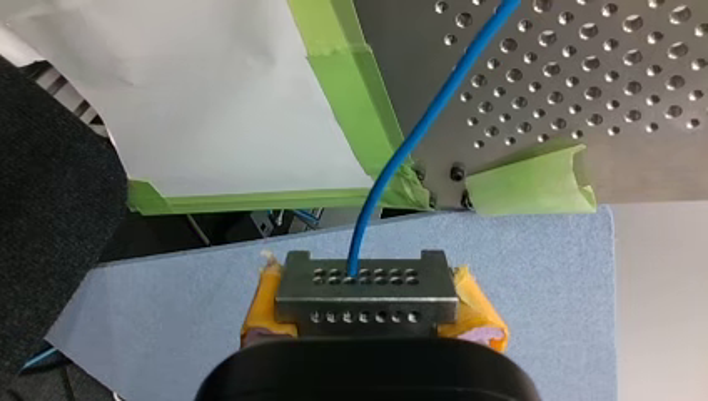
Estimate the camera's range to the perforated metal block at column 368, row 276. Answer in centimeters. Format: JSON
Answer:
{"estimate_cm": 12.0}
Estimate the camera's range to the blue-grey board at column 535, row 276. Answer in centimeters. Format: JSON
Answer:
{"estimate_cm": 43.2}
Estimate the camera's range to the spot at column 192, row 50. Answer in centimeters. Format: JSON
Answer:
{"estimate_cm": 35.1}
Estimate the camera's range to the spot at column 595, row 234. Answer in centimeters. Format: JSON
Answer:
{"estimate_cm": 39.1}
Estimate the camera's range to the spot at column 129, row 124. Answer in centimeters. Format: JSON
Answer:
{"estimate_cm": 45.8}
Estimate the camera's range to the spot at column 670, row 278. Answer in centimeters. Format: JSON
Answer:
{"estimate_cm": 42.8}
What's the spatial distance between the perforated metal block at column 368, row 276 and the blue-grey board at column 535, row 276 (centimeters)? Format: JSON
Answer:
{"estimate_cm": 34.8}
